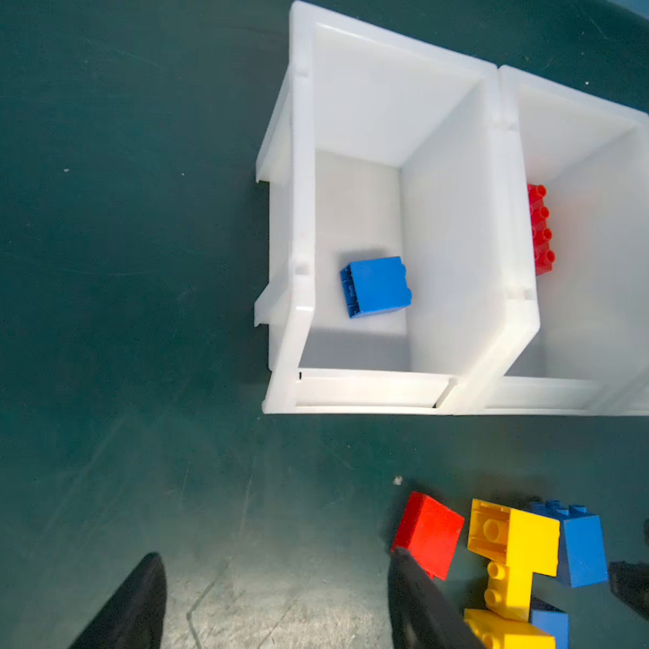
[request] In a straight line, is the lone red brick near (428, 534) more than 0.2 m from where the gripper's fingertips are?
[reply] no
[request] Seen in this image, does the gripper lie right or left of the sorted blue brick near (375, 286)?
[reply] left
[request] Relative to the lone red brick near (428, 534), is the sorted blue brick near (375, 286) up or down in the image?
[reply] up
